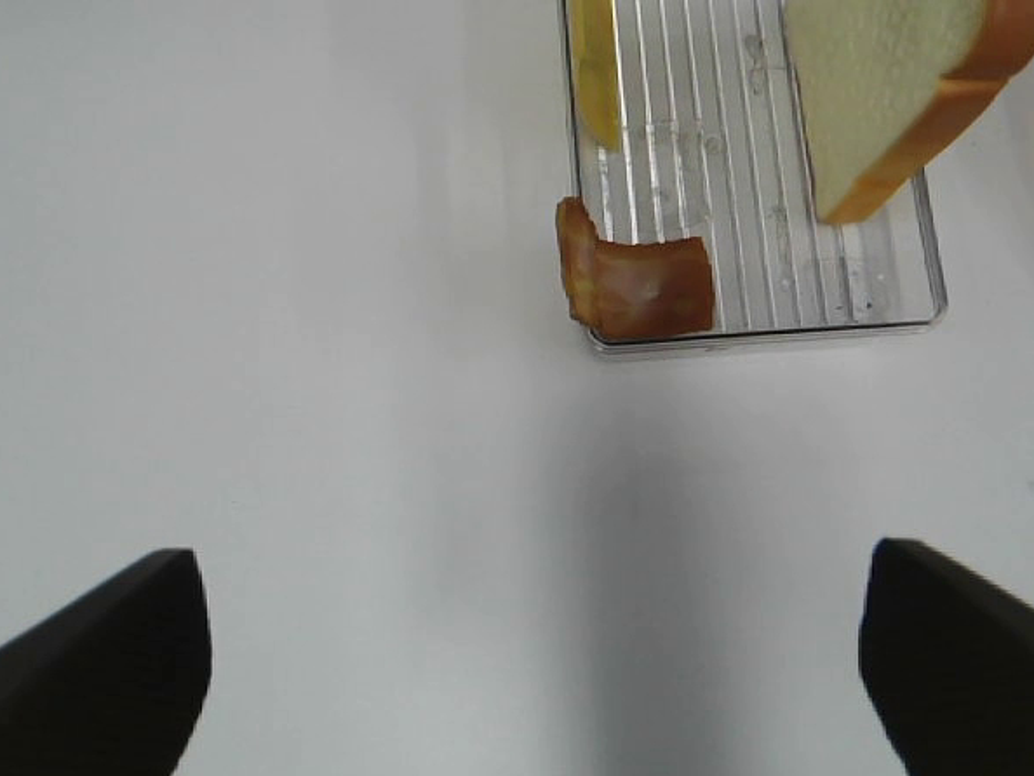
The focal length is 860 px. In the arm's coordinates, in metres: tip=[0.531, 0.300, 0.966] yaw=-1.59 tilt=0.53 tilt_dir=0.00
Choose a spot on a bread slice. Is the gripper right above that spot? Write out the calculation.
Bread slice: at (895, 73)
Going straight down, the gripper lands at: (525, 554)
Offset right in the picture ≈ 0.126 m
Offset up in the picture ≈ 0.169 m
Picture right, in the arm's axes = (cos(yaw), sin(yaw)) = (cos(-1.59), sin(-1.59)) = (-0.019, -1.000)
Picture up, in the arm's axes = (-sin(yaw), cos(yaw)) = (1.000, -0.019)
Move = offset right × picture right + offset up × picture up = 0.126 × (-0.019, -1.000) + 0.169 × (1.000, -0.019) = (0.167, -0.129) m
New position = tip + move = (0.531, 0.300) + (0.167, -0.129) = (0.698, 0.171) m
Length of the move = √(0.167² + (-0.129)²) = 0.211 m
Lined up (within 0.02 m)? 0.211 ≥ 0.02, so no
